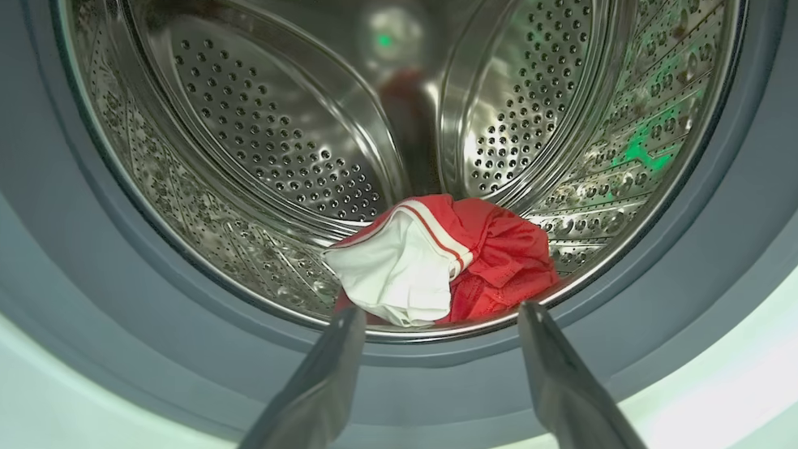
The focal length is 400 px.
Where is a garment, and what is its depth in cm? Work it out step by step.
Location: (445, 263)
Endpoints: (337, 276), (547, 241)
Span in the image = √((547 − 337)² + (276 − 241)²) = 213 px
Actual span ≈ 15.5 cm
Depth = focal length × actual span / span in the image = 400 × 15.5 / 213 = 29.1 cm
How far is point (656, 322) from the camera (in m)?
0.193
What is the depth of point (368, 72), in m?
0.392
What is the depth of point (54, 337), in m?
0.116
